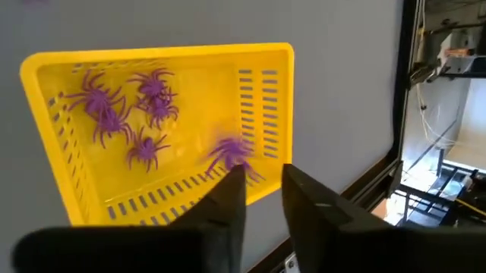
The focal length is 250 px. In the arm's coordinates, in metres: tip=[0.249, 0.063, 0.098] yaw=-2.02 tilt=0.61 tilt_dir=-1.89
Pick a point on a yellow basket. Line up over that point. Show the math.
Yellow basket: pixel (159, 130)
Where the gripper would land: (176, 127)
Gap right in the image ~ -0.014 m
Gap up in the image ~ 0.000 m
Image right, in the arm's axes = (cos(yaw), sin(yaw)) = (cos(-2.02), sin(-2.02)) = (-0.434, -0.901)
Image up, in the arm's axes = (-sin(yaw), cos(yaw)) = (0.901, -0.434)
Move = gap right * image right + gap up * image up = -0.014 * (-0.434, -0.901) + 0.000 * (0.901, -0.434) = (0.006, 0.013) m
Target = tip + move = (0.249, 0.063) + (0.006, 0.013) = (0.255, 0.076) m
Length of the move = sqrt(0.006**2 + 0.013**2) = 0.014 m
Lined up already (within 0.02 m)? 0.014 < 0.02, so yes
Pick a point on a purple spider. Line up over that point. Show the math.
Purple spider: pixel (231, 155)
Where the gripper would land: (176, 127)
Gap right in the image ~ 0.049 m
Gap up in the image ~ -0.033 m
Image right, in the arm's axes = (cos(yaw), sin(yaw)) = (cos(-2.02), sin(-2.02)) = (-0.434, -0.901)
Image up, in the arm's axes = (-sin(yaw), cos(yaw)) = (0.901, -0.434)
Move = gap right * image right + gap up * image up = 0.049 * (-0.434, -0.901) + (-0.033) * (0.901, -0.434) = (-0.051, -0.030) m
Target = tip + move = (0.249, 0.063) + (-0.051, -0.030) = (0.198, 0.033) m
Length of the move = sqrt((-0.051)**2 + (-0.030)**2) = 0.059 m
Lined up already (within 0.02 m)? 0.059 >= 0.02, so no
